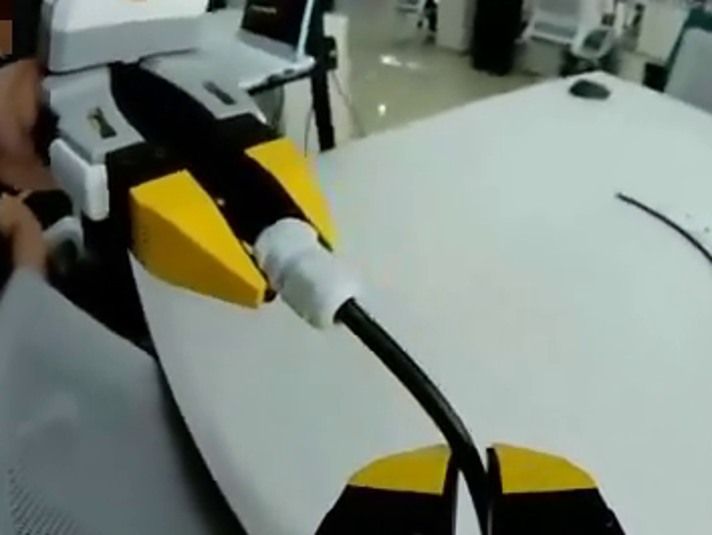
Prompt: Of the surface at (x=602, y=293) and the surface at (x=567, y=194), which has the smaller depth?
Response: surface at (x=602, y=293)

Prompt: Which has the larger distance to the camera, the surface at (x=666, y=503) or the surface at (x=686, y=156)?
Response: surface at (x=686, y=156)

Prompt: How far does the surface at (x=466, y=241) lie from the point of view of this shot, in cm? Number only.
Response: 46.2

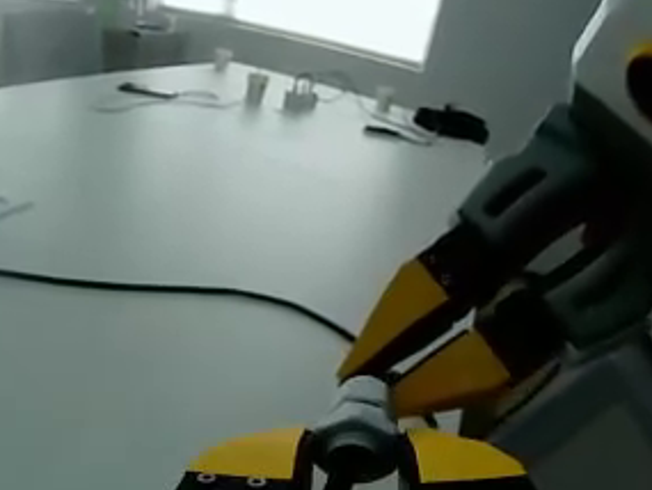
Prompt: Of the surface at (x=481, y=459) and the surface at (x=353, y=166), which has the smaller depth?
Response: surface at (x=481, y=459)

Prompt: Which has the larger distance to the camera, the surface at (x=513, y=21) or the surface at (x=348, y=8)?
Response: surface at (x=348, y=8)

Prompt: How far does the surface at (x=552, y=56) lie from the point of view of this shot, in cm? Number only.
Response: 201.1

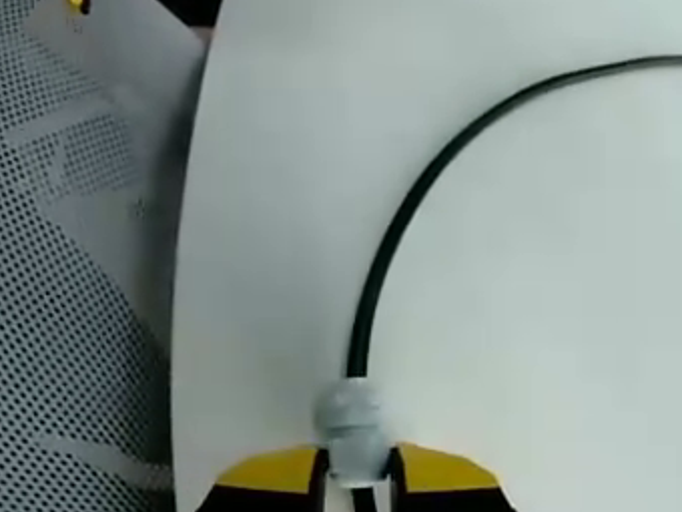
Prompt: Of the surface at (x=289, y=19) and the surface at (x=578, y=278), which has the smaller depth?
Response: surface at (x=578, y=278)

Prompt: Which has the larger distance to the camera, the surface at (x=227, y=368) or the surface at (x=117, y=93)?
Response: surface at (x=117, y=93)

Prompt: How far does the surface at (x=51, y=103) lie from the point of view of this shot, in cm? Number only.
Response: 16.1

